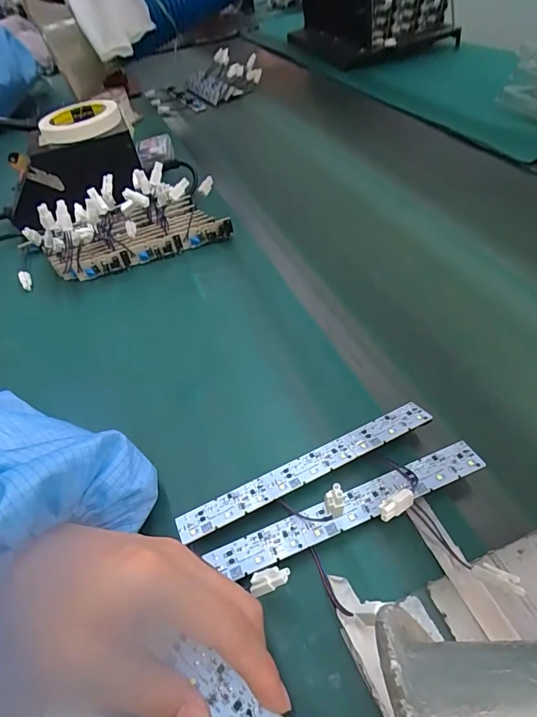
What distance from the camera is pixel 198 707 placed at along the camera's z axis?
0.587 ft

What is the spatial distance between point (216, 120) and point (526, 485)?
3.148 ft

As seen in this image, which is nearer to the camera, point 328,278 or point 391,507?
point 391,507

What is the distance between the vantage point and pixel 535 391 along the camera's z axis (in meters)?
0.35

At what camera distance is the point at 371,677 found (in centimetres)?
21.4

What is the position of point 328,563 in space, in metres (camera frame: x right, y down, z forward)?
(0.037, 0.126, 0.256)

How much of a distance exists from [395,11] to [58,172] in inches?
33.23

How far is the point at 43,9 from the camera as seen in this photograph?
3.267 feet

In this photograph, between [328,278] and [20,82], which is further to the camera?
[20,82]

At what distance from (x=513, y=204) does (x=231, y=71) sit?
2.475 ft

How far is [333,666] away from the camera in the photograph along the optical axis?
0.731ft

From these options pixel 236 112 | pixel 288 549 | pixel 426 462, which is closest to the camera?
pixel 288 549

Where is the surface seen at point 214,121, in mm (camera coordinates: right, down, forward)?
(-118, -509, 982)

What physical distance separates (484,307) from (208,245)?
320 mm

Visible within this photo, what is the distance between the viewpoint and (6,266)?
0.57m

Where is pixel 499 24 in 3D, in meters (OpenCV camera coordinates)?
(0.528, -0.760, 1.053)

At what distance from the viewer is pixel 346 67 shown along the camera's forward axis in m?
1.04

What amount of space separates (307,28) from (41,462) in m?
1.47

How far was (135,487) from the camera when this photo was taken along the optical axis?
0.26m

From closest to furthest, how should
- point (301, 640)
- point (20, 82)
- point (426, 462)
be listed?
point (301, 640), point (426, 462), point (20, 82)

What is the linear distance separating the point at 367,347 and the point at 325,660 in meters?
0.26

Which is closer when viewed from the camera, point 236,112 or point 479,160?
point 479,160

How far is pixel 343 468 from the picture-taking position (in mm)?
291
